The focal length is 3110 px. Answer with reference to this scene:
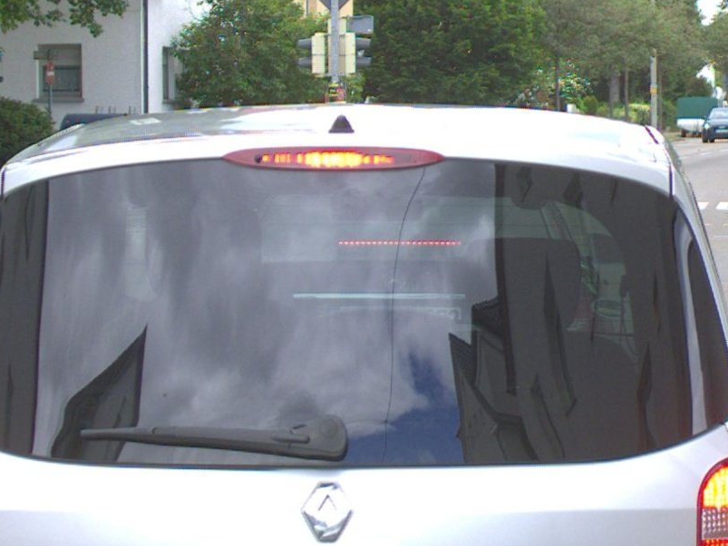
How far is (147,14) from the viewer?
78840mm

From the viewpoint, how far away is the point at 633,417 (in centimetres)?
501

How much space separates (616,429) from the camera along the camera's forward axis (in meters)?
4.87

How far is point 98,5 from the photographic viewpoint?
7916 centimetres

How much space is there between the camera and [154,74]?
259 feet
